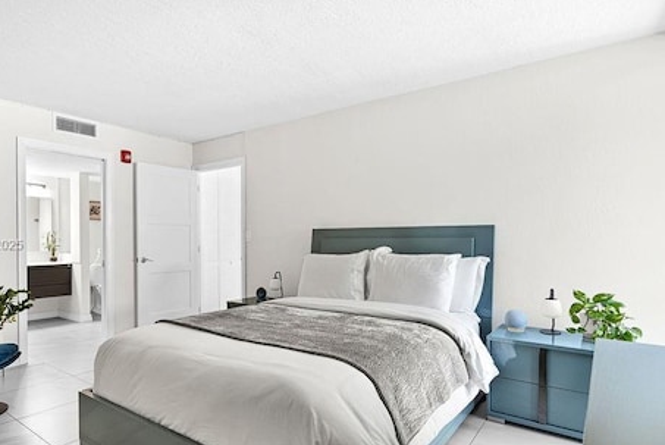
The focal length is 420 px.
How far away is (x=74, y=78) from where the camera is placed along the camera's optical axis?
3.22 m

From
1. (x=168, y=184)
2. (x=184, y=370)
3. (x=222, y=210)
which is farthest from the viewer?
(x=222, y=210)

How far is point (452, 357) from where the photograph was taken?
2309 millimetres

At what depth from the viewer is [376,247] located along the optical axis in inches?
148

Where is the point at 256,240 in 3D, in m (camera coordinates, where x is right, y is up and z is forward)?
(-0.89, -0.21, 4.80)

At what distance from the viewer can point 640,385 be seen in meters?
1.25

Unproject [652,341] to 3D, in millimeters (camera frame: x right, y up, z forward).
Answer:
(1981, -749, 2767)

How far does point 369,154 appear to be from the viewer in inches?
156

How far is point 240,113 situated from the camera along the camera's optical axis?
4245 millimetres

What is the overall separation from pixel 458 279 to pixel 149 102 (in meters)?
3.08

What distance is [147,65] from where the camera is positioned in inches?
119

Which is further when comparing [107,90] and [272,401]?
[107,90]

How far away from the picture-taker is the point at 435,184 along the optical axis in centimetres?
360

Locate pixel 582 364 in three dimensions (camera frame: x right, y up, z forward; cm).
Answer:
(143, -83, 253)

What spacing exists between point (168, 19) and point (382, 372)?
87.3 inches

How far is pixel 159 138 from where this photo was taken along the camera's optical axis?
5087 mm

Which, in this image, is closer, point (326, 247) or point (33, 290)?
point (326, 247)

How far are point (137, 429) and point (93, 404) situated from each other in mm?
422

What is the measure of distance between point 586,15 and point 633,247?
4.73 ft

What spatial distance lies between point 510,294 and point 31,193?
6.81 m

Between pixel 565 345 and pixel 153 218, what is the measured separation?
13.9 ft

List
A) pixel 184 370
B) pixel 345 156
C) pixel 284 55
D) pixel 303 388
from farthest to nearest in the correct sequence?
pixel 345 156 > pixel 284 55 > pixel 184 370 > pixel 303 388

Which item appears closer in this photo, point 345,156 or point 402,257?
point 402,257
